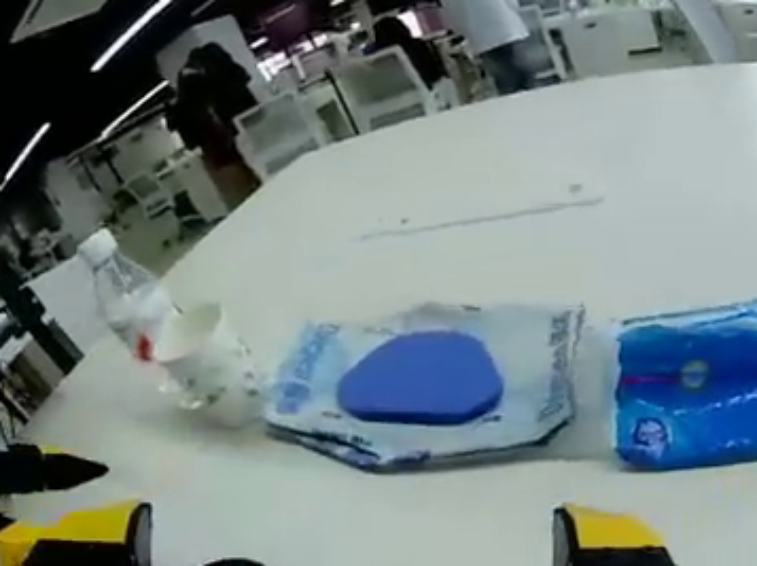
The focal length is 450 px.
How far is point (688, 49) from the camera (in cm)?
242.7
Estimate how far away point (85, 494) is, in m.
0.346
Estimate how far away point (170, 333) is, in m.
0.343
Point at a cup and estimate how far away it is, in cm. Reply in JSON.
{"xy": [206, 350], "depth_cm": 29.7}
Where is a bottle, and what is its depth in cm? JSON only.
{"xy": [136, 306], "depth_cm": 33.2}
